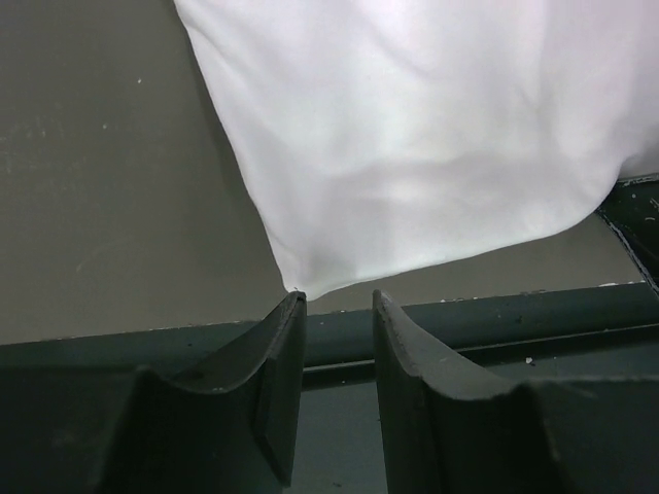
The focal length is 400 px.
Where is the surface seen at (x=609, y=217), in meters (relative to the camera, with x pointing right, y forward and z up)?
(0.137, 0.199, 0.015)

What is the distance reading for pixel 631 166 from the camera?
210mm

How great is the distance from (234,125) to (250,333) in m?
0.099

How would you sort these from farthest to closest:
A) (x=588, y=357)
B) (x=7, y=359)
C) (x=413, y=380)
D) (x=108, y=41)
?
(x=588, y=357)
(x=7, y=359)
(x=108, y=41)
(x=413, y=380)

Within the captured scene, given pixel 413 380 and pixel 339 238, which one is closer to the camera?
pixel 413 380

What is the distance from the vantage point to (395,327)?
10.3 cm

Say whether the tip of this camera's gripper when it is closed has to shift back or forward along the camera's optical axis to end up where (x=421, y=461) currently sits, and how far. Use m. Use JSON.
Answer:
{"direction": "back", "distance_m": 0.087}

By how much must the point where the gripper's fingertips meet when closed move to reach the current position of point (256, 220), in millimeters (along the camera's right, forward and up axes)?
(-37, 35, 31)

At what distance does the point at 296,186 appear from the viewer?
6.78 inches

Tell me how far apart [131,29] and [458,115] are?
0.144 metres

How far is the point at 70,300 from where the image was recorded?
0.176 metres

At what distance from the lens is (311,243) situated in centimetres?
17.2

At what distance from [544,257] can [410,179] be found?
0.097 meters

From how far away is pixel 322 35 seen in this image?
0.552 ft

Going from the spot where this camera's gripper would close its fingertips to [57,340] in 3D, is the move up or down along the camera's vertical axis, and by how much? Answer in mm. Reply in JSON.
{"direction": "down", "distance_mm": 23}

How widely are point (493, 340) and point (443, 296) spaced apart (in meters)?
0.056

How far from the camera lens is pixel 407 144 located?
187 millimetres

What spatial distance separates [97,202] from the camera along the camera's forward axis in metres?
0.168

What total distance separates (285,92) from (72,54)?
8.2cm

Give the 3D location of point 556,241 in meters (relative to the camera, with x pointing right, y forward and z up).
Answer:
(0.123, 0.221, 0.004)

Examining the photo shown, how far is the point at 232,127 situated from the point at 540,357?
216mm

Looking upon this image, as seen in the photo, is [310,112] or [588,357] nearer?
[310,112]

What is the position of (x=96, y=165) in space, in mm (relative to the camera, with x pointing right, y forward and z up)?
(-99, 165, 34)

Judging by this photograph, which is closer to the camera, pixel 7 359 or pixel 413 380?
pixel 413 380

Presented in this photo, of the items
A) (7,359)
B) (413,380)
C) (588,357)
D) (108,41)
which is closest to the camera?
(413,380)

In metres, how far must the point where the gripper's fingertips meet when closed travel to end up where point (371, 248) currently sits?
0.038

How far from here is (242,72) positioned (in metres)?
0.165
